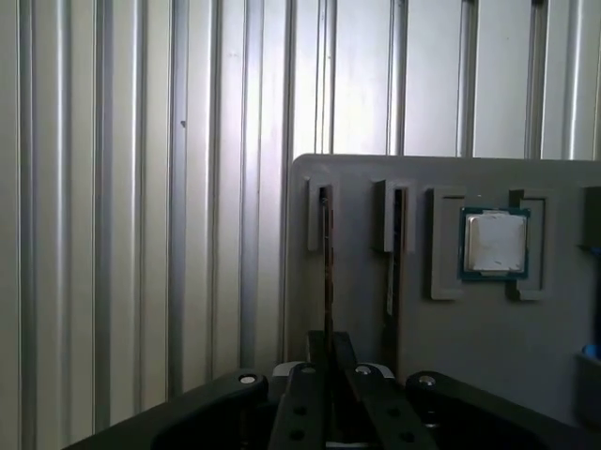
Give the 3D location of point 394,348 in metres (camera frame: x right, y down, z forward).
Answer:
(0.047, 0.060, 0.187)

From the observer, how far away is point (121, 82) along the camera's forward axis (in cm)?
19.7

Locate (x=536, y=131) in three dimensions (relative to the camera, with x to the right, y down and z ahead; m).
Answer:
(0.131, -0.054, 0.204)

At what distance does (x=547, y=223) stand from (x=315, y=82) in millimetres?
142

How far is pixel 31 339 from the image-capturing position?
200 millimetres

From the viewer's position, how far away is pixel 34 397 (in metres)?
0.201

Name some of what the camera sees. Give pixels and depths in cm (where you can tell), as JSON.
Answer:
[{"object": "processor chip", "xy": [495, 243], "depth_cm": 18.7}, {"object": "ram", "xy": [327, 263]}, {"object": "grey holder", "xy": [357, 318], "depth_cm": 19.8}]

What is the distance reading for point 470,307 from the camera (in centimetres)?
20.0

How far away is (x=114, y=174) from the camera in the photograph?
7.81 inches

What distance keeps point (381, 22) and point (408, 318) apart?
0.162 m

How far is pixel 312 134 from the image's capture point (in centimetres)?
20.1

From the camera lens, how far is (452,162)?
0.197 metres

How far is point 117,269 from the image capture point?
20.0 centimetres

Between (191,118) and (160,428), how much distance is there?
6.19 inches

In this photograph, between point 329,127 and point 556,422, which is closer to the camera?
point 556,422

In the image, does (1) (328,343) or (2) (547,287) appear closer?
(1) (328,343)
